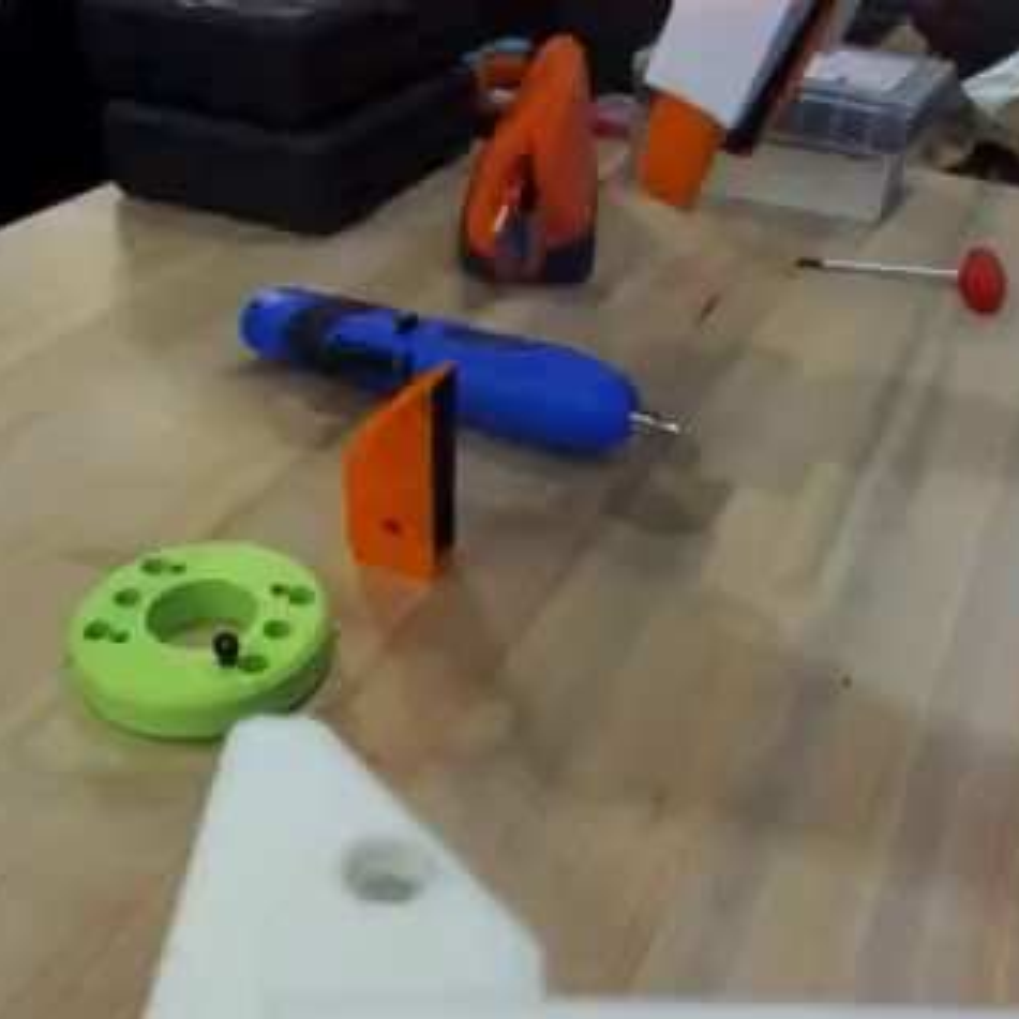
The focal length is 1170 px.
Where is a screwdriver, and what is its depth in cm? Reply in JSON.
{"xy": [541, 396], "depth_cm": 52.0}
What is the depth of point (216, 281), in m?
0.677
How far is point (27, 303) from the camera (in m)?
0.641
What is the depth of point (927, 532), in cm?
51.0
